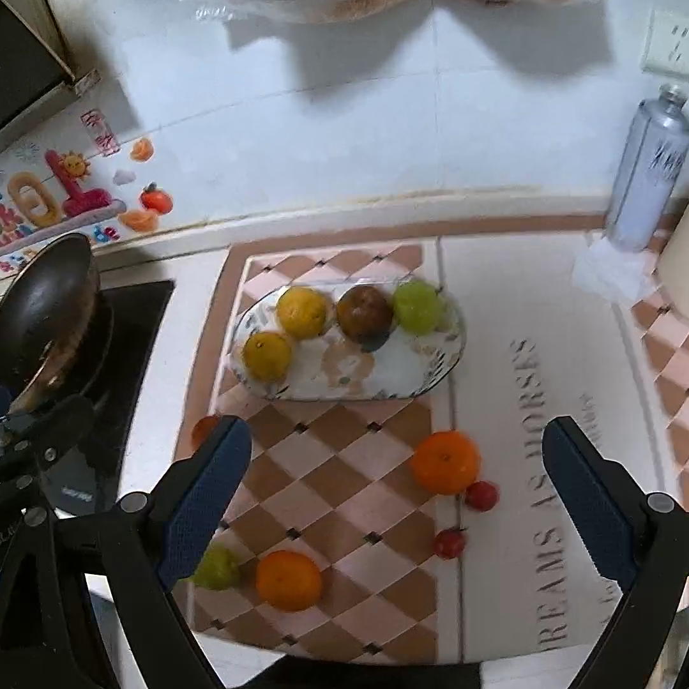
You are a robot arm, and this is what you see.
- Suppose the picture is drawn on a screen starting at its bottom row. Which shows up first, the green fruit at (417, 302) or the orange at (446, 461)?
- the orange
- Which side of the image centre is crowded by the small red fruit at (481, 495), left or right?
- right
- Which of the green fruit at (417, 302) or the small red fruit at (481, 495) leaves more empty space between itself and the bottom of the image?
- the green fruit
